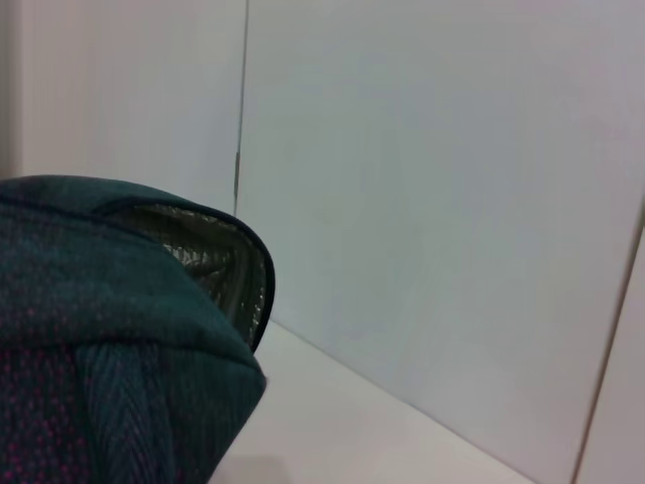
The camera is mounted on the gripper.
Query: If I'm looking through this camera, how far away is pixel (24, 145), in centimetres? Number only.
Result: 104.9
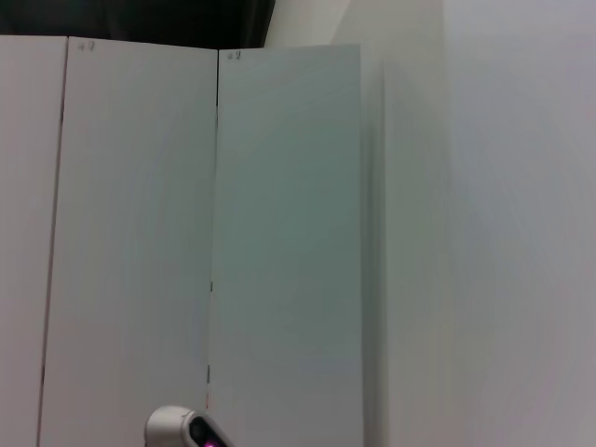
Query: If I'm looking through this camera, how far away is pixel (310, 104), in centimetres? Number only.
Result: 142.3
